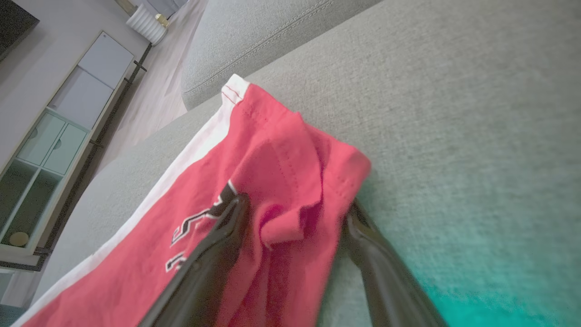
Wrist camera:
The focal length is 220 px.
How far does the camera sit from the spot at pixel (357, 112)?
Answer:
Approximately 11.8 cm.
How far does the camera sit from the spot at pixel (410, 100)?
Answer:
Approximately 10.4 cm.
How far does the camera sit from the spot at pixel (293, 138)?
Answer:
Approximately 9.9 cm.
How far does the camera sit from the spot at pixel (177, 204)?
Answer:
Approximately 13.3 cm.
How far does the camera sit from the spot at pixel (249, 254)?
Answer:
Approximately 9.3 cm.
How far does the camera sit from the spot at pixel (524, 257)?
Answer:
Approximately 6.1 cm.
